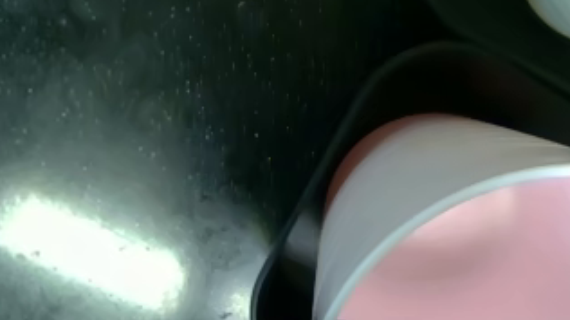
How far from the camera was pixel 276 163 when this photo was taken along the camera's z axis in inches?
6.68

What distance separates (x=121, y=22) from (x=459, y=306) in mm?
120

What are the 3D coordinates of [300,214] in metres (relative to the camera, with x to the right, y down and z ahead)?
(0.004, 0.016, 0.172)

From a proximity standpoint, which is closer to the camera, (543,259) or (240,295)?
(543,259)

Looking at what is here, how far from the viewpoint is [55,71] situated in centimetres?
16.0

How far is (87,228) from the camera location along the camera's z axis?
0.17m

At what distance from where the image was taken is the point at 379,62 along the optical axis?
16.8cm

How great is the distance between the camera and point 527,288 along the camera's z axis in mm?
151

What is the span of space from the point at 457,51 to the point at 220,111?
68mm

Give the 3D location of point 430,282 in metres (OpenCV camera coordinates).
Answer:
(0.041, 0.035, 0.164)

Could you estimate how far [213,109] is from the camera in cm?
16.5

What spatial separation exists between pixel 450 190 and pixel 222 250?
0.10 metres

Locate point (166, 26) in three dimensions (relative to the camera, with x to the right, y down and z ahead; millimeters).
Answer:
(-32, -36, 161)

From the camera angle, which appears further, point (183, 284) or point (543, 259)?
point (183, 284)

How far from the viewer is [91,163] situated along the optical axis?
165mm

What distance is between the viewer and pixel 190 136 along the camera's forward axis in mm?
166

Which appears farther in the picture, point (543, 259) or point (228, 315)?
point (228, 315)

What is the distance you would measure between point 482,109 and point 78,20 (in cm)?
11.6

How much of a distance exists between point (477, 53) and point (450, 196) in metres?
0.09

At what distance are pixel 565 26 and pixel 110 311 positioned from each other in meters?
0.15

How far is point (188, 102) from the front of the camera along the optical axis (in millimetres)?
164
